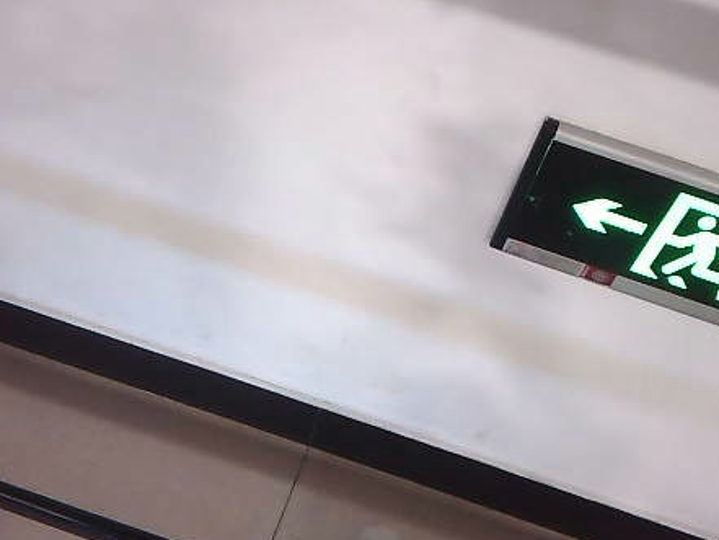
<question>Between the point at (233, 15) and the black skirting strip @ (346, 441), what's the distance? Roughly is fine. Don't use digits.</question>
<answer>sixty-seven centimetres</answer>
<question>Distance between the point at (175, 136) and the point at (318, 446) please
Roughly is fine. Don't use digits.</question>
<answer>fifty-six centimetres</answer>
<question>Tell me whether the black skirting strip @ (346, 441) is closer to the camera than the point at (175, 136). True or false?</question>
<answer>false</answer>
<question>what depth is the point at (708, 455) at
Roughly is fine. Don't use digits.</question>
<answer>ninety-four centimetres</answer>
<question>What distance separates the point at (233, 15) from the camera? Roughly is fine. Don't use digits.</question>
<answer>seventy centimetres</answer>
<question>Depth of the point at (400, 126) from the viewer? Roughly is fine. Don't use digits.</question>
<answer>seventy-four centimetres</answer>
<question>What is the depth value of the point at (264, 421)? Roughly is fine. Don't use digits.</question>
<answer>one hundred sixteen centimetres</answer>
